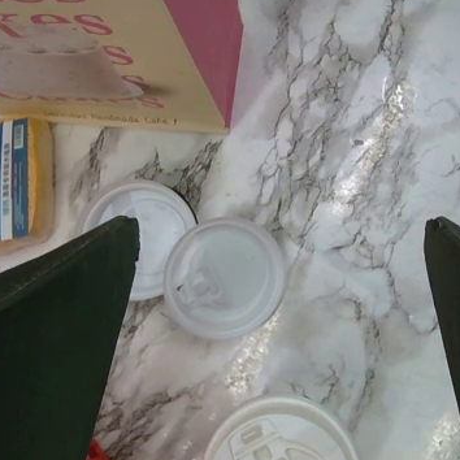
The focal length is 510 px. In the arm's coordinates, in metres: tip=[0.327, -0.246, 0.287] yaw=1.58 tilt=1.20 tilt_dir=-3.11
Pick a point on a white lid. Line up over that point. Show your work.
White lid: pixel (285, 433)
Going straight down, the gripper lands at: (313, 299)
Offset right in the image ≈ -0.012 m
Offset up in the image ≈ -0.078 m
Image right, in the arm's axes = (cos(yaw), sin(yaw)) = (cos(1.58), sin(1.58)) = (-0.009, 1.000)
Image up, in the arm's axes = (-sin(yaw), cos(yaw)) = (-1.000, -0.009)
Move = offset right × image right + offset up × image up = -0.012 × (-0.009, 1.000) + (-0.078) × (-1.000, -0.009) = (0.078, -0.011) m
New position = tip + move = (0.327, -0.246) + (0.078, -0.011) = (0.405, -0.257) m
Distance to move = √(0.078² + (-0.011)²) = 0.079 m
Lined up before the move (within 0.02 m)? 0.079 ≥ 0.02, so no
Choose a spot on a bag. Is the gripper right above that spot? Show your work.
Bag: pixel (73, 0)
Going straight down, the gripper lands at: (313, 299)
Offset right in the image ≈ -0.115 m
Offset up in the image ≈ 0.134 m
Image right, in the arm's axes = (cos(yaw), sin(yaw)) = (cos(1.58), sin(1.58)) = (-0.009, 1.000)
Image up, in the arm's axes = (-sin(yaw), cos(yaw)) = (-1.000, -0.009)
Move = offset right × image right + offset up × image up = -0.115 × (-0.009, 1.000) + 0.134 × (-1.000, -0.009) = (-0.133, -0.116) m
New position = tip + move = (0.327, -0.246) + (-0.133, -0.116) = (0.194, -0.362) m
Distance to move = √((-0.133)² + (-0.116)²) = 0.176 m
Lined up (within 0.02 m)? 0.176 ≥ 0.02, so no
